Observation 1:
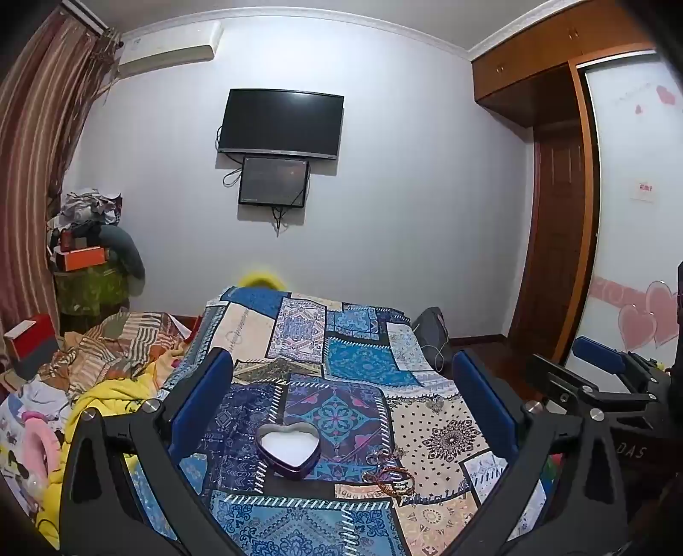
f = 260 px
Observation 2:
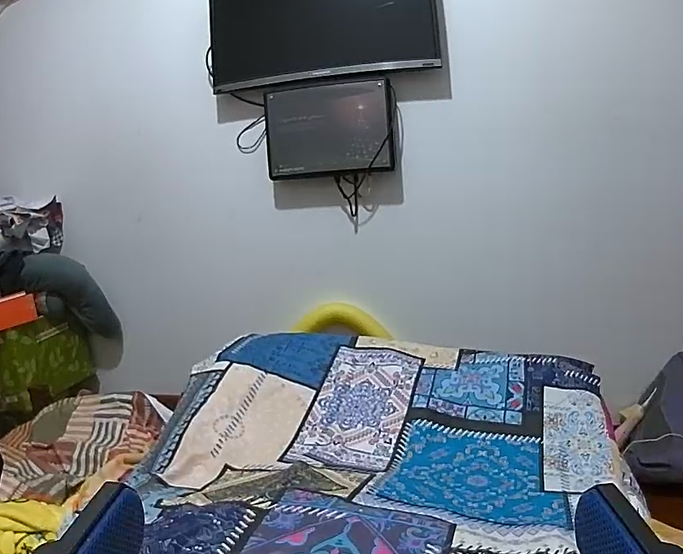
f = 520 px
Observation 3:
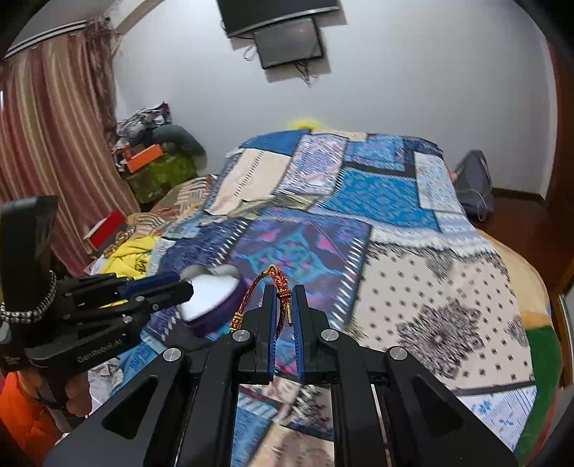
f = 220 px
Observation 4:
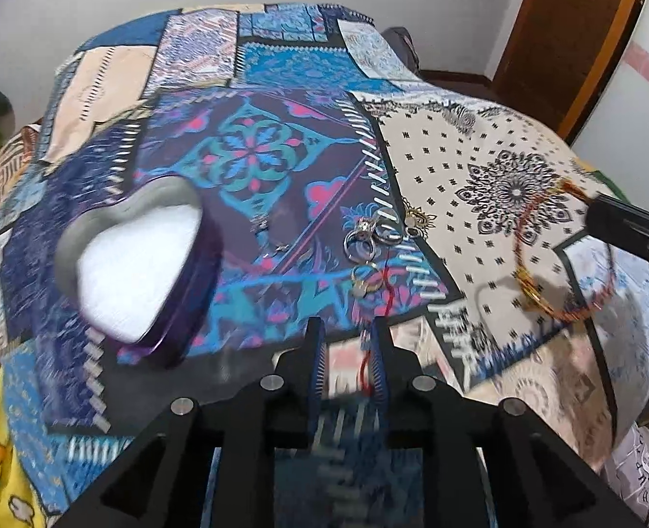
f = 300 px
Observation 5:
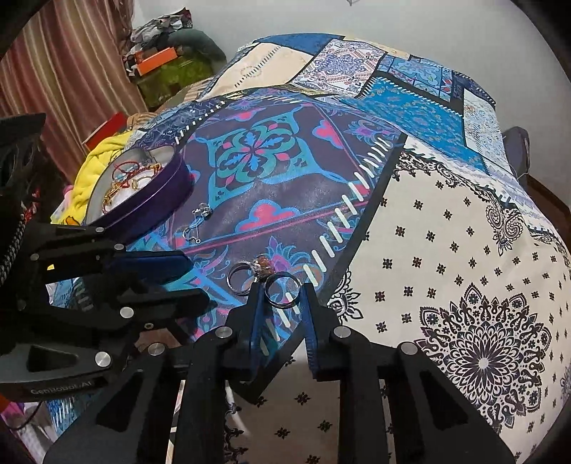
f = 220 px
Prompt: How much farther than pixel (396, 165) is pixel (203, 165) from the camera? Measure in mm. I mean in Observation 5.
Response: Depth difference is 44 mm.

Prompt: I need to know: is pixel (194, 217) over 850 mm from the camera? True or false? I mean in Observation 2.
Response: true

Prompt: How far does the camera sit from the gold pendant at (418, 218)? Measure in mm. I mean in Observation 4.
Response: 207 mm from the camera.

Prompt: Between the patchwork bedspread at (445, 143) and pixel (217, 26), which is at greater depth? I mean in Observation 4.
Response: Probably pixel (217, 26).

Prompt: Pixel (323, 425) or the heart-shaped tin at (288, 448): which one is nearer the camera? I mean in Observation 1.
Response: The heart-shaped tin at (288, 448).

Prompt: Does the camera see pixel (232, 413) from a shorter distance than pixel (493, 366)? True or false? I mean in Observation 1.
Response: true

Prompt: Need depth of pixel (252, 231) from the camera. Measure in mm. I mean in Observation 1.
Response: Close to 1524 mm.

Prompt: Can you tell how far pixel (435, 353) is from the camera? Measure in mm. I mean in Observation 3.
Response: Pixel (435, 353) sits about 154 mm away.

